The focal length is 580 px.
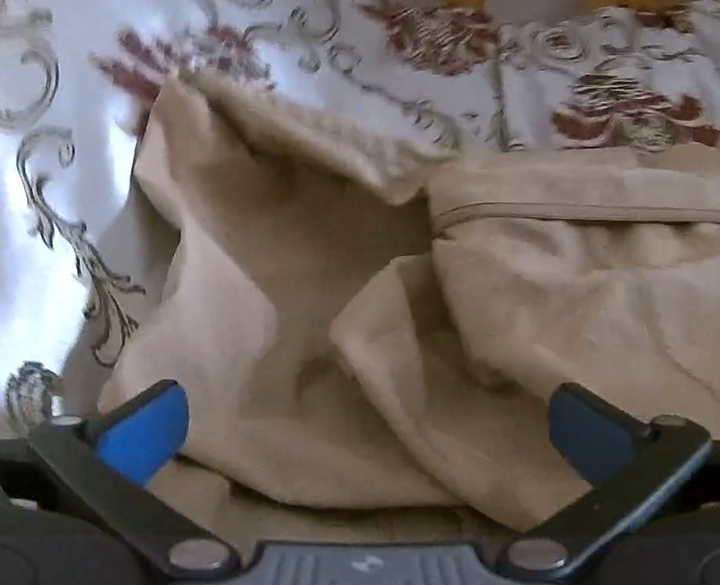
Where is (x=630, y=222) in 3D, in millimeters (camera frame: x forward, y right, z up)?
(246, 126, 31)

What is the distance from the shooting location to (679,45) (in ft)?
1.678

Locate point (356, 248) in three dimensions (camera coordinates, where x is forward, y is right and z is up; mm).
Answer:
(283, -2, 21)

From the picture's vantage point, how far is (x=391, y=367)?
0.213 m

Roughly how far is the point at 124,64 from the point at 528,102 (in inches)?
12.36

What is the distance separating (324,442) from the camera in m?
0.203

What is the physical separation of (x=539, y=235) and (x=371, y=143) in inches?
4.03

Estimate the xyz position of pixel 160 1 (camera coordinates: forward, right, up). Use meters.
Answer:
(0.366, -0.148, 0.210)

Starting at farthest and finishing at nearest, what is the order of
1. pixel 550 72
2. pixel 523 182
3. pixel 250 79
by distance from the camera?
1. pixel 550 72
2. pixel 250 79
3. pixel 523 182

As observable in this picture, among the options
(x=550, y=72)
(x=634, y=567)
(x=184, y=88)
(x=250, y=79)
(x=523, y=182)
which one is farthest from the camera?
(x=550, y=72)

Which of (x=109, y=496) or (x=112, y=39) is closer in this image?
(x=109, y=496)

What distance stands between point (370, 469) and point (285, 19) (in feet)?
1.292

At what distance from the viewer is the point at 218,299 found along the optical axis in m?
0.220

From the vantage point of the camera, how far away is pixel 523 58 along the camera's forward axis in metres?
0.506

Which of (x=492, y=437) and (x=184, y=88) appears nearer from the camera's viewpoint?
(x=492, y=437)

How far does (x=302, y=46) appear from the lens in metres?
0.450

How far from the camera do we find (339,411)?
21.2 cm

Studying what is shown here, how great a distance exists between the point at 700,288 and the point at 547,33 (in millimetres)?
455

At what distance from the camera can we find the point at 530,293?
212mm

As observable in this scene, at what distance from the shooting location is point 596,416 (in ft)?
0.363

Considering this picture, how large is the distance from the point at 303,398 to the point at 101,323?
0.087 metres

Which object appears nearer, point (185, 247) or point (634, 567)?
point (634, 567)

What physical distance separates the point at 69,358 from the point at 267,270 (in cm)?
9.8
